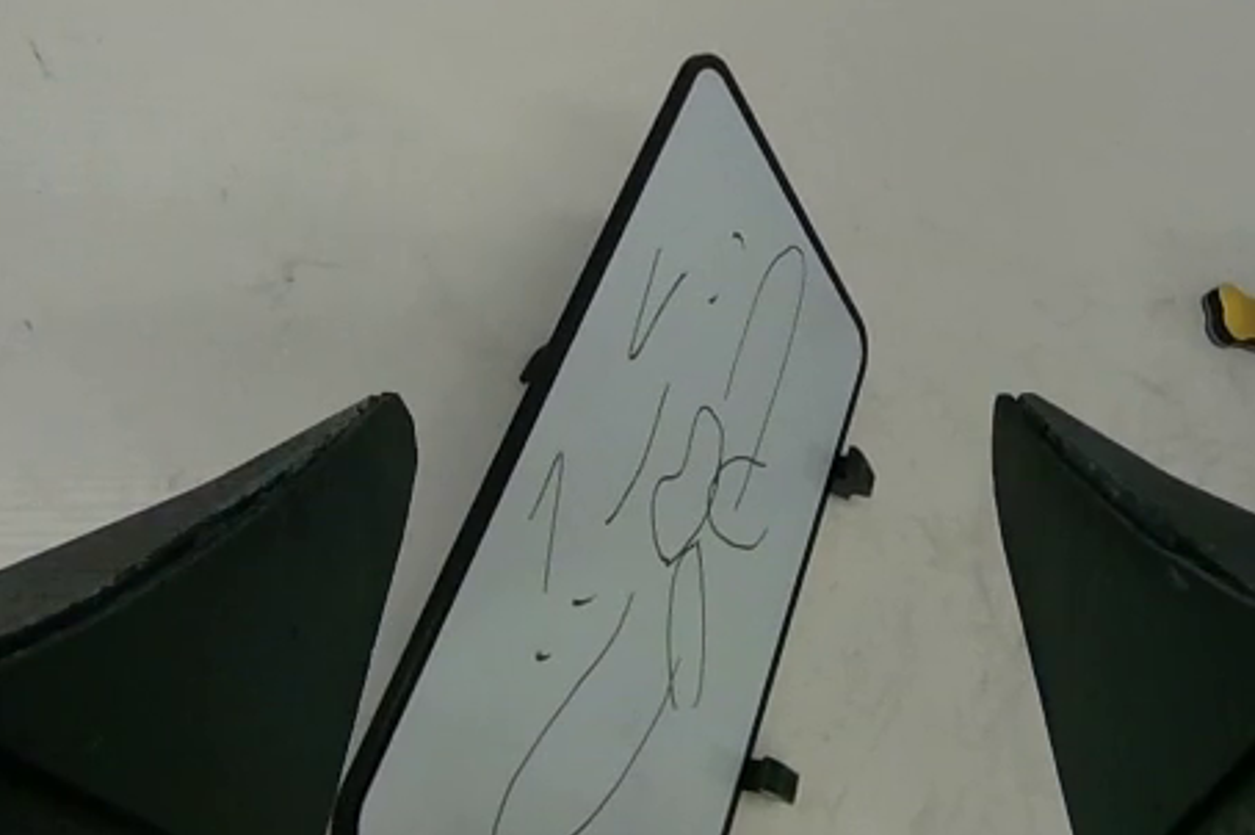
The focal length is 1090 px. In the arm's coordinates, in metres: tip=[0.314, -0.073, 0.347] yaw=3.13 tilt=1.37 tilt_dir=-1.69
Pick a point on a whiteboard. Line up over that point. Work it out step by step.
Whiteboard: pixel (545, 772)
Spot straight below the gripper: (422, 608)
Gap right in the picture ≈ 0.053 m
Gap up in the picture ≈ -0.037 m
Picture right, in the arm's axes = (cos(yaw), sin(yaw)) = (cos(3.13), sin(3.13)) = (-1.000, 0.012)
Picture up, in the arm's axes = (-sin(yaw), cos(yaw)) = (-0.012, -1.000)
Move = gap right × picture right + gap up × picture up = 0.053 × (-1.000, 0.012) + (-0.037) × (-0.012, -1.000) = (-0.053, 0.038) m
Target = tip + move = (0.314, -0.073) + (-0.053, 0.038) = (0.261, -0.035) m
Distance to move = √((-0.053)² + 0.038²) = 0.065 m
Lined up before the move (within 0.02 m)? 0.065 ≥ 0.02, so no
